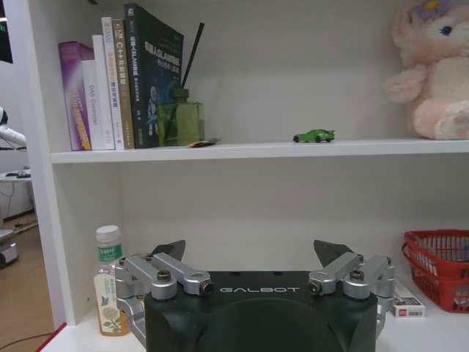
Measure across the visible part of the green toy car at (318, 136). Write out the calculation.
Physical span ≈ 7.6 cm
Opposite edges: (294, 136), (334, 136)
Apparent span = 334 - 294 = 40 px
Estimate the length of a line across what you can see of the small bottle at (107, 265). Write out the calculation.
Physical span ≈ 20.9 cm
Opposite edges: (104, 226), (114, 336)
Apparent span = sqrt((114 - 104)^2 + (336 - 226)^2) = 110 px
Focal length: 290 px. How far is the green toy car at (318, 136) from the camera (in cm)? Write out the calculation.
Distance from the camera = focal length * physical span / apparent span = 290 * 7.6 / 40 = 55.1 cm
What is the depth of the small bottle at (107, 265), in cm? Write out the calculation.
Distance from the camera = focal length * physical span / apparent span = 290 * 20.9 / 110 = 55.1 cm
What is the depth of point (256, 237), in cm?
75.8
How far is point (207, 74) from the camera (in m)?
0.70
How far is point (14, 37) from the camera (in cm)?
72.7
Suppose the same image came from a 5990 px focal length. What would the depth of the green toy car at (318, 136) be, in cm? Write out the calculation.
Distance from the camera = focal length * physical span / apparent span = 5990 * 7.6 / 40 = 1138.1 cm
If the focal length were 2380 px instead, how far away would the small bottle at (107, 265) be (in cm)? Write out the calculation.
Distance from the camera = focal length * physical span / apparent span = 2380 * 20.9 / 110 = 452.2 cm
